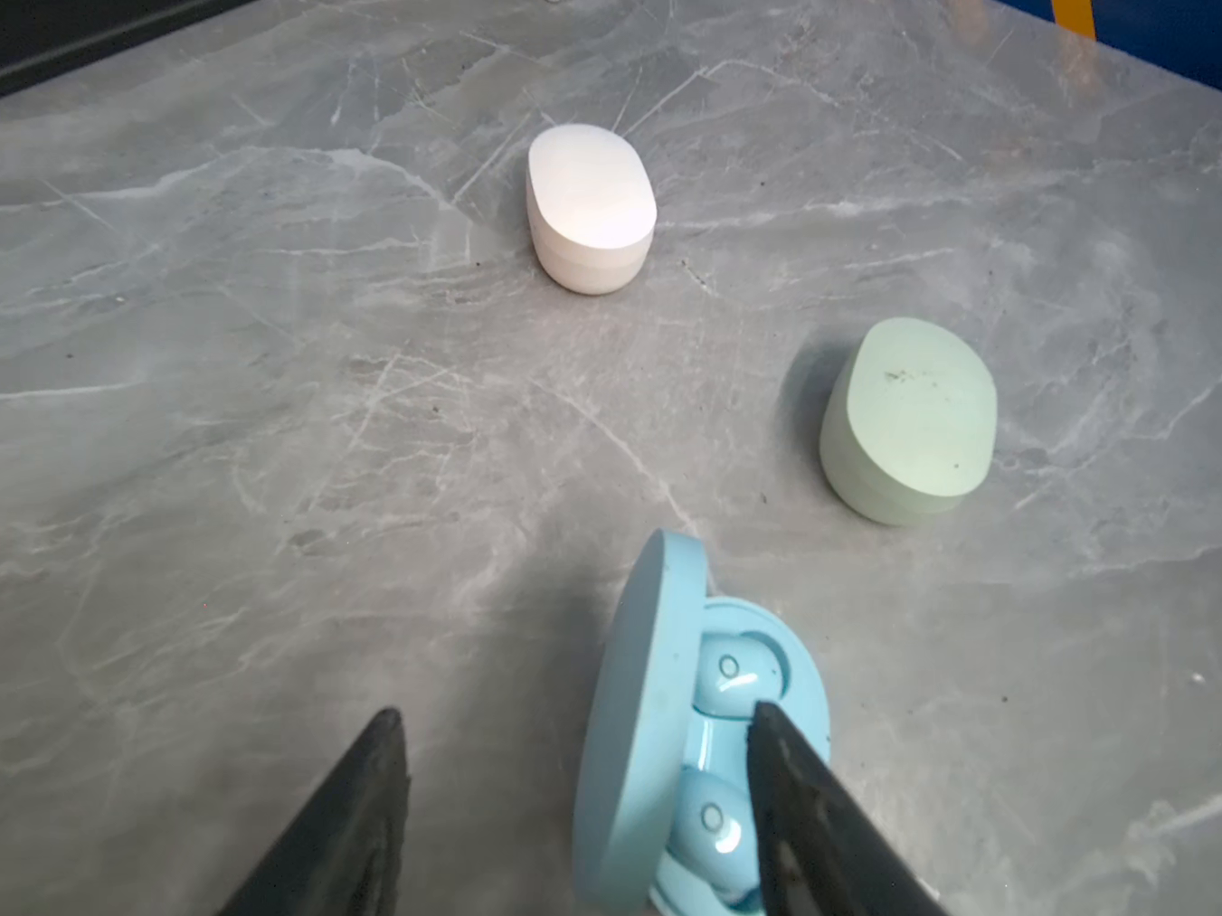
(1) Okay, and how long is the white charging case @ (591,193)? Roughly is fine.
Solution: 2 inches
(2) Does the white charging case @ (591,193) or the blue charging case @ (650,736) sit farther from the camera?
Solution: the white charging case
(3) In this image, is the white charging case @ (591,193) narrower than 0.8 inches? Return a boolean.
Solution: false
